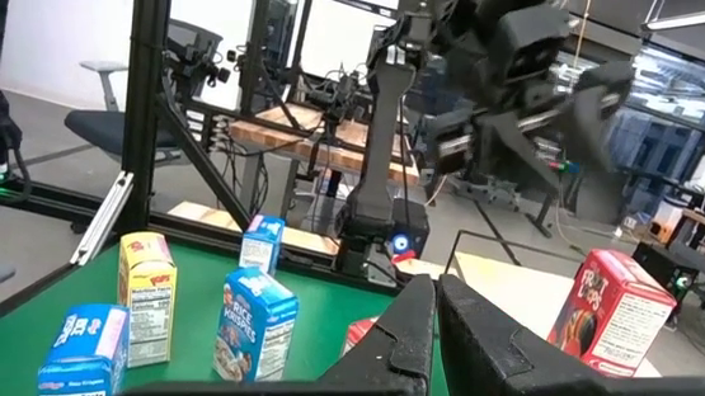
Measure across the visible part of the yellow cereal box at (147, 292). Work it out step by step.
Physical size ≈ 13.8 cm
Edges: (147, 232), (147, 363)
Size in the image = 363 − 232 = 131 px
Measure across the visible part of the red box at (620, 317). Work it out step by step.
Physical size ≈ 7.3 cm
Edges: (572, 289), (654, 337)
Size in the image = √((654 − 572)² + (337 − 289)²) = 95 px
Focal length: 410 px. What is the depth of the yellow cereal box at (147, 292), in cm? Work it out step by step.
Depth = focal length × physical size / size in the image = 410 × 13.8 / 131 = 43.2 cm
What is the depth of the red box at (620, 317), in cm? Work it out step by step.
Depth = focal length × physical size / size in the image = 410 × 7.3 / 95 = 31.5 cm
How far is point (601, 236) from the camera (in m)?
4.611
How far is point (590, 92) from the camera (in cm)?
33.7
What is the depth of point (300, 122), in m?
1.967
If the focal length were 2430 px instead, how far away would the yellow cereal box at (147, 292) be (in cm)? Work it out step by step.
Depth = focal length × physical size / size in the image = 2430 × 13.8 / 131 = 256.0 cm
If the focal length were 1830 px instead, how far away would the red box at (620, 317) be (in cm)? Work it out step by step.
Depth = focal length × physical size / size in the image = 1830 × 7.3 / 95 = 140.6 cm
